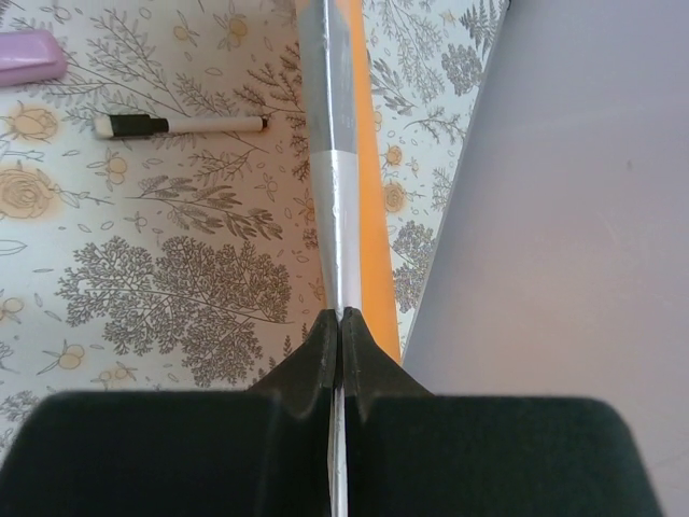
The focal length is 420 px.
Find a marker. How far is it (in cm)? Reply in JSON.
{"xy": [111, 126], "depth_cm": 24.4}
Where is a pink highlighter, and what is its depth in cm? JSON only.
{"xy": [32, 56], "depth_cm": 21.7}
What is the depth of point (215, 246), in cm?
29.9
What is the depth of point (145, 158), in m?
0.267
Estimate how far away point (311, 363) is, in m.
0.093
